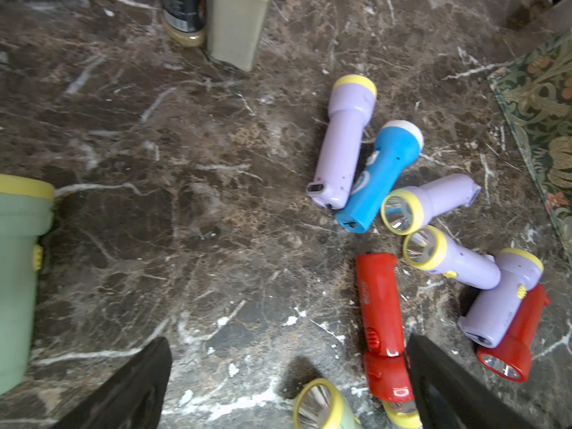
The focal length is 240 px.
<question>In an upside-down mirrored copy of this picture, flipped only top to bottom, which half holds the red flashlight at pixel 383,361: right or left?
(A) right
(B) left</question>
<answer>A</answer>
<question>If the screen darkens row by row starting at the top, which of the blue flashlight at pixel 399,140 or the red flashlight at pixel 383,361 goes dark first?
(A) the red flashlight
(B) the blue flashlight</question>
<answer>B</answer>
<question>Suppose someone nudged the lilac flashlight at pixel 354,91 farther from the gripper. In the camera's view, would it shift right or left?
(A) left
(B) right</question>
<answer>B</answer>
